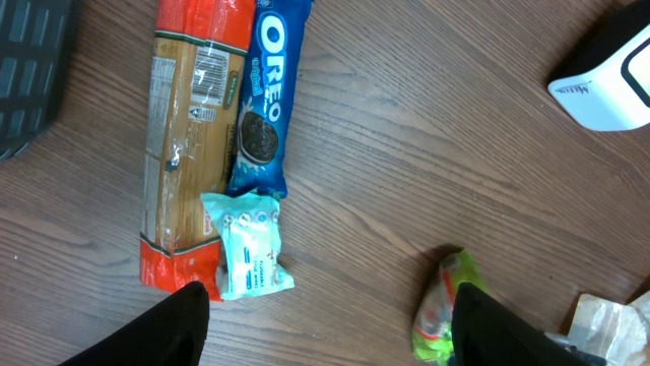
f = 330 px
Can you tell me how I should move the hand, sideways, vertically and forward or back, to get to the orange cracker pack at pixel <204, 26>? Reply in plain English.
To get to the orange cracker pack at pixel <204, 26>: 3.7 inches to the left, 2.7 inches up and 8.4 inches forward.
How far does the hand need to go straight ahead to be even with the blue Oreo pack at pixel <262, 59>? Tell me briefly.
9.0 inches along the approach axis.
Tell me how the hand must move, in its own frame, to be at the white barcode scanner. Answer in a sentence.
I'd say 10.4 inches to the right, 0.7 inches up and 10.0 inches forward.
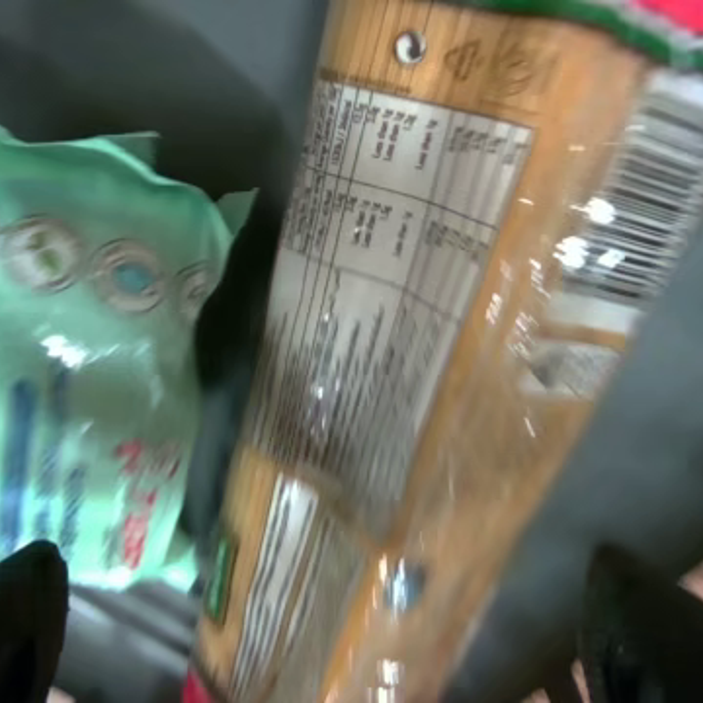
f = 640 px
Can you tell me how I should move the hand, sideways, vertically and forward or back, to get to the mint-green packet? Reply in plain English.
To get to the mint-green packet: 1.7 inches to the left, 1.4 inches up and 1.6 inches forward.
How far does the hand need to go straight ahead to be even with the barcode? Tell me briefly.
1.5 inches along the approach axis.
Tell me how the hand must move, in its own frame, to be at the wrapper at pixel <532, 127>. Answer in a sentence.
I'd say 1.4 inches to the right, 2.4 inches up and 1.4 inches forward.
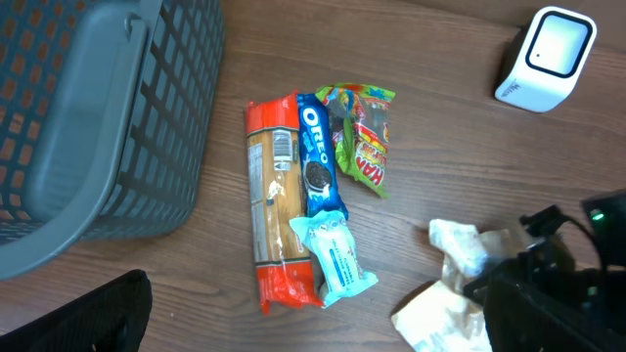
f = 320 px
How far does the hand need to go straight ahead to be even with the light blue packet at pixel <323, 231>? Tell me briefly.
10.4 inches along the approach axis.
